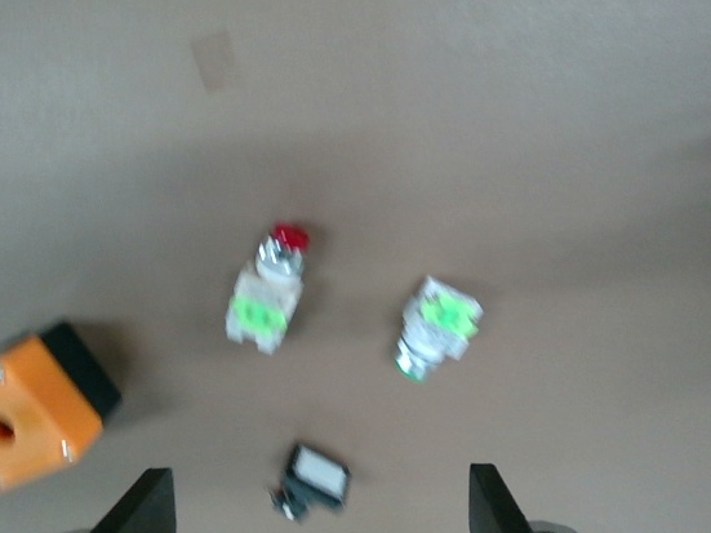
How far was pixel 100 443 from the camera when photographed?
0.393 metres

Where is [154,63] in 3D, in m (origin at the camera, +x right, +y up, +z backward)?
(-0.117, 0.118, -0.294)

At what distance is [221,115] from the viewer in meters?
0.303

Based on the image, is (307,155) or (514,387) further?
(514,387)

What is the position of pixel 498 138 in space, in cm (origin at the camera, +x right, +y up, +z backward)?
(8.5, 7.6, -30.1)

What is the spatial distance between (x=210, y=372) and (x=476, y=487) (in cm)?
26.9

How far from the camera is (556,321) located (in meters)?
0.339

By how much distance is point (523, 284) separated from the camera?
33.1cm

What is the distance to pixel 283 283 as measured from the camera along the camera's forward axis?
314mm

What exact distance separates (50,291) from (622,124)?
1.269 feet

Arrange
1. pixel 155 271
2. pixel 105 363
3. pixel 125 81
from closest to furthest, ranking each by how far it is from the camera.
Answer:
1. pixel 125 81
2. pixel 155 271
3. pixel 105 363

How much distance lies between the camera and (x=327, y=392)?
1.203 ft

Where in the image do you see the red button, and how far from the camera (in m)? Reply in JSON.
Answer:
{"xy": [269, 297], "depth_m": 0.313}

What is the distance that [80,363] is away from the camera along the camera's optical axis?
0.350 meters

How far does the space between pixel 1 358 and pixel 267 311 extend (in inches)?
6.53

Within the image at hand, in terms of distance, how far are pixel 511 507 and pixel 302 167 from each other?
0.778 ft

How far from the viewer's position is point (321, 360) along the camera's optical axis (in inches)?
14.08

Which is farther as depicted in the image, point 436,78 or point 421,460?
point 421,460
